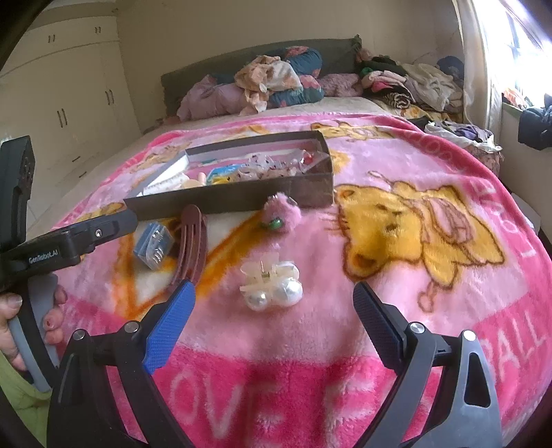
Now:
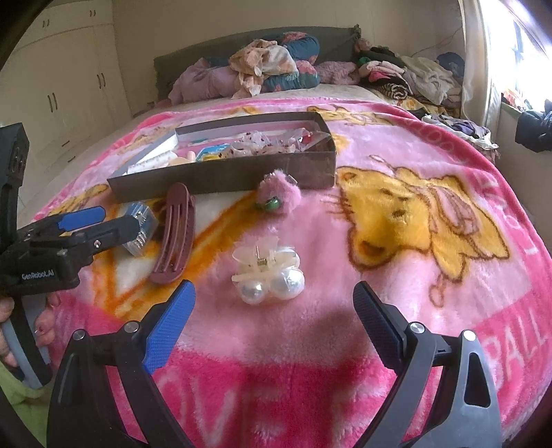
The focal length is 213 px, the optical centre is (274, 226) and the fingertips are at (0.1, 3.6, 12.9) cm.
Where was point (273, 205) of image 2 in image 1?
[276, 224]
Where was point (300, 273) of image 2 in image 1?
[299, 284]
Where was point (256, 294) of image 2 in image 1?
[260, 302]
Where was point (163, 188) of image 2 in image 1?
[177, 209]
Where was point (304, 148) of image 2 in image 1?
[306, 168]
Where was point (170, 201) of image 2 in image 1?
[185, 221]
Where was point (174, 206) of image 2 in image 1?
[188, 226]
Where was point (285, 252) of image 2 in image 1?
[285, 266]
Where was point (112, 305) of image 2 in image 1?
[132, 313]
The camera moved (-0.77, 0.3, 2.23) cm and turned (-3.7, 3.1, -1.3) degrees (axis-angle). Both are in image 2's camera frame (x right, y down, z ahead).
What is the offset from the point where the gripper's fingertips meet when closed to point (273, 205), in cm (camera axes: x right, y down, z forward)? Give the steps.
In image 1: (276, 224)
Lens distortion: small
Without the rotation = (276, 224) rotated by (3.7, -3.1, 1.3) degrees = (265, 210)
Parallax in x = 265 − 273 = -8 px, too small to triangulate
Depth ≈ 16.7 cm
Right of the camera = (x − centre x) × depth ÷ focal length = (273 − 274) × 16.7 ÷ 213 = -0.1 cm
Down from the camera = (y − centre y) × depth ÷ focal length = (205 − 226) × 16.7 ÷ 213 = -1.6 cm
Offset = (right, down, depth) − fingertips = (-0.1, -1.6, 16.7) − (0.1, 3.6, 12.9) = (-0.2, -5.2, 3.8) cm
If I closed now, would that point be between the fingertips? no
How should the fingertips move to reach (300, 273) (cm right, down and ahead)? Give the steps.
In image 1: (299, 284)
Lens distortion: small
Without the rotation = (299, 284) rotated by (3.7, -3.1, 1.3) degrees = (286, 270)
Parallax in x = 286 − 300 = -14 px
Pixels from centre = 286 − 274 = 12 px
Depth = (focal length × move right − pixels from centre × move ahead) ÷ parallax = (213 × (-0.77) − 12 × 2.23) ÷ (-14) = (-164.01 − 26.76) ÷ (-14) = -190.77 ÷ (-14) = 13.6 cm
Right of the camera = (x − centre x) × depth ÷ focal length = (300 − 274) × 13.6 ÷ 213 = 1.7 cm
Down from the camera = (y − centre y) × depth ÷ focal length = (273 − 226) × 13.6 ÷ 213 = 3.0 cm
Offset = (right, down, depth) − fingertips = (1.7, 3.0, 13.6) − (0.1, 3.6, 12.9) = (1.6, -0.6, 0.7) cm
If I closed now, would that point be between the fingertips? maybe
